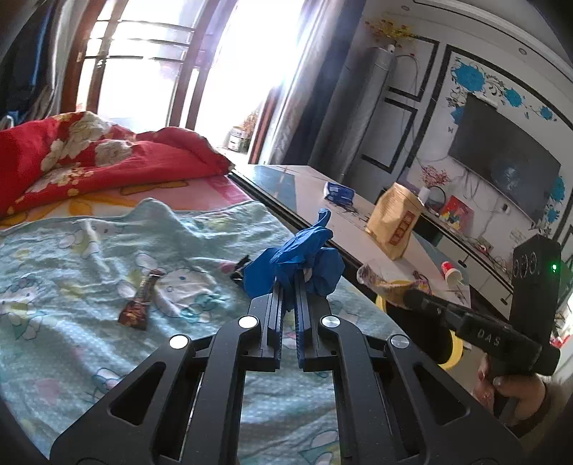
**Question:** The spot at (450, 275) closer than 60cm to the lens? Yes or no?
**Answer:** No.

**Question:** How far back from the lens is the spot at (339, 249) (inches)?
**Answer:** ~28.9in.

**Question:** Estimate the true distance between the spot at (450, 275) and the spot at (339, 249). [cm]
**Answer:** ~54.2cm.

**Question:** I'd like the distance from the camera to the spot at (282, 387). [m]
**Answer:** ~0.178m.

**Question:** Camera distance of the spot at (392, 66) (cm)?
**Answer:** ~167.2cm.

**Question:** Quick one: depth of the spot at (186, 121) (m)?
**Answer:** ~1.411m.

